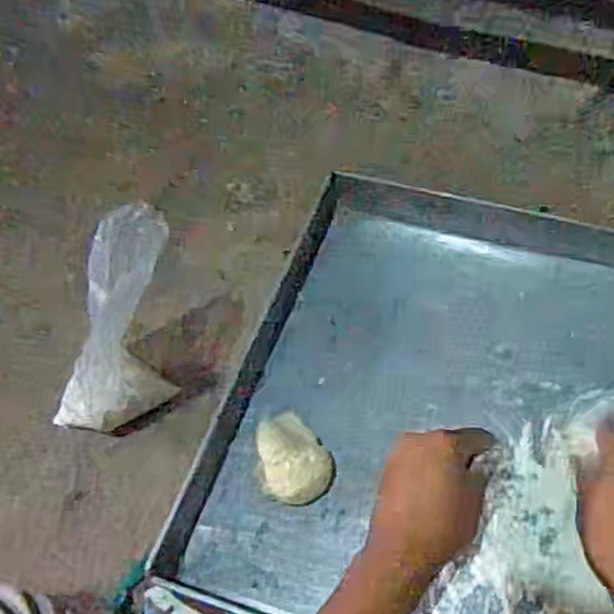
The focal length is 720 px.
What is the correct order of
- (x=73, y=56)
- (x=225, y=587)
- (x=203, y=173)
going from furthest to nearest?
(x=203, y=173) → (x=73, y=56) → (x=225, y=587)

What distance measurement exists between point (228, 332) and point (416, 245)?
0.201 meters

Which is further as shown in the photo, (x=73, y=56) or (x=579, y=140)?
(x=579, y=140)

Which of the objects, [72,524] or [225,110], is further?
[225,110]

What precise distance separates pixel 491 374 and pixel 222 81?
404 millimetres

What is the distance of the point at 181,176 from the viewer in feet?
2.451

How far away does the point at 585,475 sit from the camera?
54.1cm

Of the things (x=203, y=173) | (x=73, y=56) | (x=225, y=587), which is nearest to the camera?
(x=225, y=587)

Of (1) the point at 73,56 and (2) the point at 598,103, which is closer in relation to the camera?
(1) the point at 73,56

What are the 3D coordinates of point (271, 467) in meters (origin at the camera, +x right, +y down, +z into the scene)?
(-0.028, 0.127, 0.570)

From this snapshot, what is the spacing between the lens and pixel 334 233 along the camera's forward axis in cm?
71.5

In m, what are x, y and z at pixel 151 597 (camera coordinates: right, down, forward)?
(-0.116, 0.218, 0.540)

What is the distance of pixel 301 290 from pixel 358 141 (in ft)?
0.734

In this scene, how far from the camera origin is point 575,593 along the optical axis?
20.72 inches

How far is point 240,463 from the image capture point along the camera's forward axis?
0.606 m

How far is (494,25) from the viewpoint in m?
0.789

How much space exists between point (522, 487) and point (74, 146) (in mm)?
499

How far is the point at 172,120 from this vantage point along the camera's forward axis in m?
0.740

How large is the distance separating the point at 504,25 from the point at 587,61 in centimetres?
9.7

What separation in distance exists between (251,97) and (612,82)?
0.385m

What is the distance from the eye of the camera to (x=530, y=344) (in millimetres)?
643

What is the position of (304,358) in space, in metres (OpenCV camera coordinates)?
(-0.001, 0.047, 0.651)

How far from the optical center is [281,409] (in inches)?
24.55
